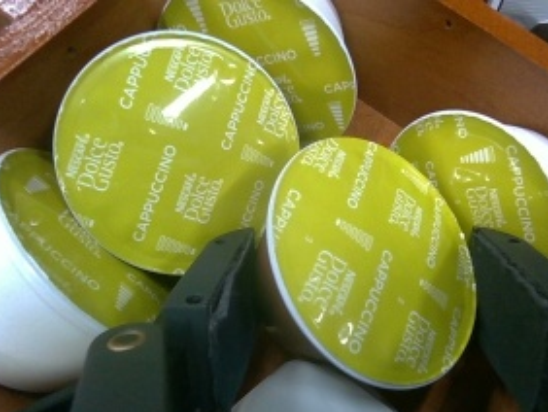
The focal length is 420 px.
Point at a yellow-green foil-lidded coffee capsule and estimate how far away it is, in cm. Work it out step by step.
Pixel: (177, 140)
Edges: (68, 203), (276, 86)
Apparent size = sqrt((276 - 68)**2 + (203 - 86)**2) = 239 px
Physical size ~ 5.3 cm
Depth = focal length * physical size / apparent size = 420 * 5.3 / 239 = 9.3 cm
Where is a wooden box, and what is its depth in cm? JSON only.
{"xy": [444, 55], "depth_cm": 11.1}
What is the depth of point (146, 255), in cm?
8.7
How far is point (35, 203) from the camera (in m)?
0.078
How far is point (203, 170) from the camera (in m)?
0.093
